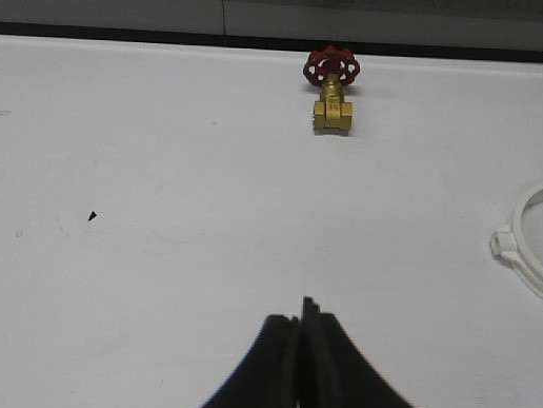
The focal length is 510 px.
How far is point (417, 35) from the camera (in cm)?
53.9
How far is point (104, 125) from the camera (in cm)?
45.7
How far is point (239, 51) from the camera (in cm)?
53.5
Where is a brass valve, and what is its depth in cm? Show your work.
Location: (332, 69)
Edge pixels: (329, 127), (332, 46)
Span in the image = sqrt((332 - 329)^2 + (127 - 46)^2) = 81 px
Actual span: about 7.3 cm
Depth = focal length * actual span / span in the image = 510 * 7.3 / 81 = 46.0 cm
